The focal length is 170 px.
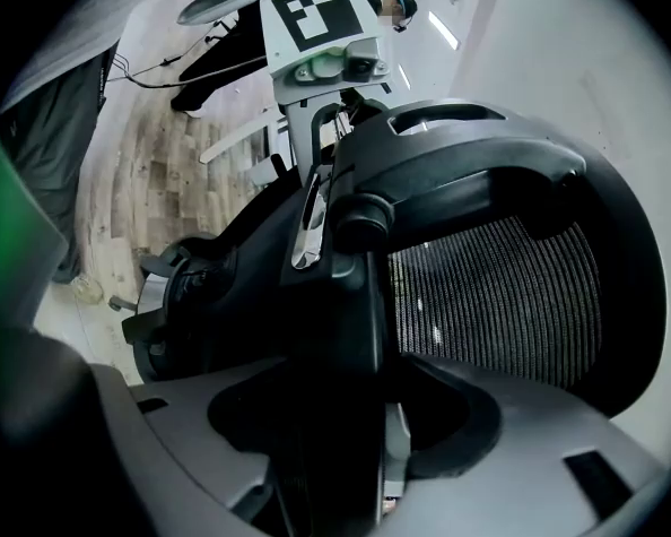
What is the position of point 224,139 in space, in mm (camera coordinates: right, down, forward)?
(-885, -997, 1023)

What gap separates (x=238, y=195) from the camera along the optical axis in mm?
1547

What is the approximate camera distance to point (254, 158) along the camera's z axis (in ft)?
5.814

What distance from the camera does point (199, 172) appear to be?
111.0 cm

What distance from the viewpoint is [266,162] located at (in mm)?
1623

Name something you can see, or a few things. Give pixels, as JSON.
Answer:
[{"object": "chair", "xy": [505, 294]}]

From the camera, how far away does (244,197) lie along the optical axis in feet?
5.333

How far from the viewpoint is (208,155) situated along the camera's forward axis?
110.1 centimetres

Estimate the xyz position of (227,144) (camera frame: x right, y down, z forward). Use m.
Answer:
(-0.861, -0.967, 1.051)

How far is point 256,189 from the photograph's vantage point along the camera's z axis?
181.0 cm

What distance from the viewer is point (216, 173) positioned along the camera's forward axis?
127.8cm
